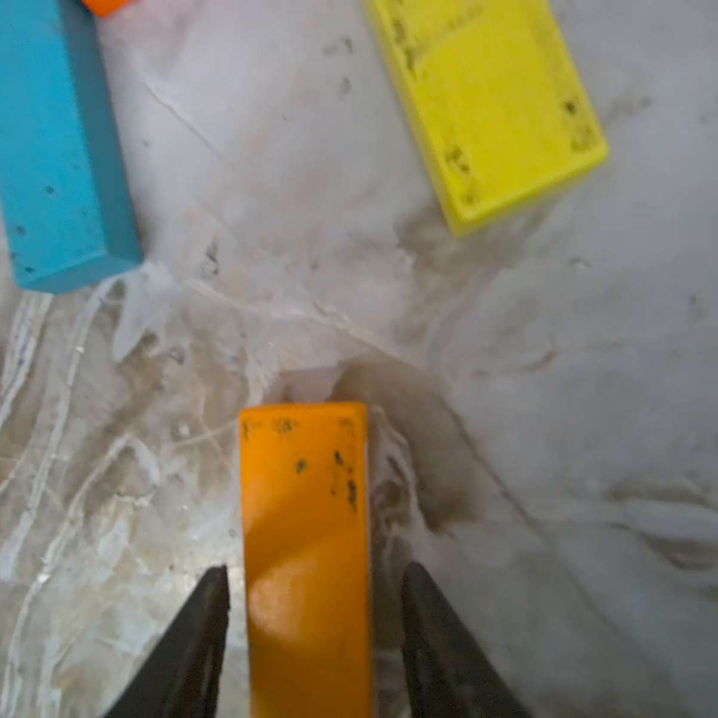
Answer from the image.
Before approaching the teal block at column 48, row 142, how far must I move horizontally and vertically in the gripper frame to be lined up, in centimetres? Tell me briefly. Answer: It's 7 cm to the left and 9 cm up.
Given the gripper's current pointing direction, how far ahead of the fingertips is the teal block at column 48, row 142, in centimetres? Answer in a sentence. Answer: The along-axis distance from the fingertips to the teal block at column 48, row 142 works out to 5 cm.
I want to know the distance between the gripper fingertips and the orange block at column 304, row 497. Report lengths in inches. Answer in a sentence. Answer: Measured at the fingertips, my distance to the orange block at column 304, row 497 is 1 in.
